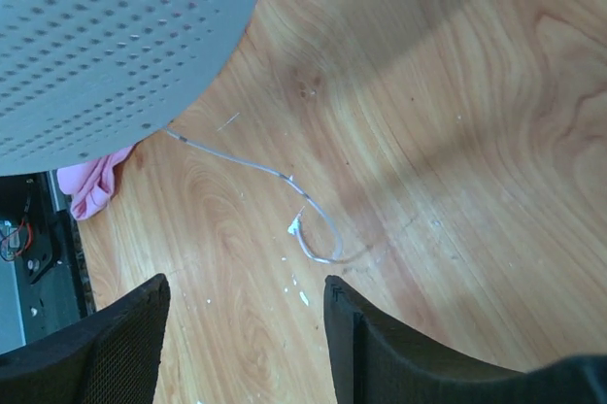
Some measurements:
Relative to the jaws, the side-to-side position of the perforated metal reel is 65 mm left.
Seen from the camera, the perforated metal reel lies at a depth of 116 mm.
